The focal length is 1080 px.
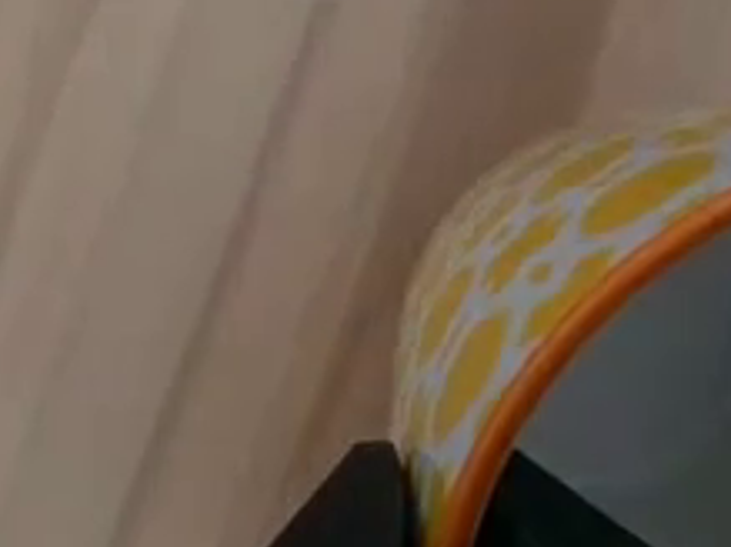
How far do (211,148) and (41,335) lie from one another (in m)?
0.046

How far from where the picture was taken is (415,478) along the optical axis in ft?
0.319

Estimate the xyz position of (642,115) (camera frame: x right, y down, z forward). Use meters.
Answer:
(0.051, -0.029, 0.202)

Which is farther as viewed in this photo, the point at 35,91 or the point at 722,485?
the point at 35,91

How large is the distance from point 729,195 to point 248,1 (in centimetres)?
13.4

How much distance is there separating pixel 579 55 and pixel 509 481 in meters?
0.125

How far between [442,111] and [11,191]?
0.079m

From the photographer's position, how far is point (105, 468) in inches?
7.60

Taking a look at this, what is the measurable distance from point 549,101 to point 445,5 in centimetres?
2.6

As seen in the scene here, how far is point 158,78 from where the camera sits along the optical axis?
197 millimetres

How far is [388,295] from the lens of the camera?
0.648ft

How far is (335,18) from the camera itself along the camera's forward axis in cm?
19.9

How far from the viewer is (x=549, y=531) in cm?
8.4

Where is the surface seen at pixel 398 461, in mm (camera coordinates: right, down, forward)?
(3, 18, 101)

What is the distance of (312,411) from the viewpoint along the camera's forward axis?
19.6 centimetres

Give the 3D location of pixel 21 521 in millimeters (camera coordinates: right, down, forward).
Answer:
(-62, 45, 192)

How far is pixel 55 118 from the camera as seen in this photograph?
19.5cm

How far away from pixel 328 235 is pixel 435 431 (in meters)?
0.106

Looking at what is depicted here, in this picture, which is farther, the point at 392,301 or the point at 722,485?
the point at 392,301

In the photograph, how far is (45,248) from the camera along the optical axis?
194 millimetres
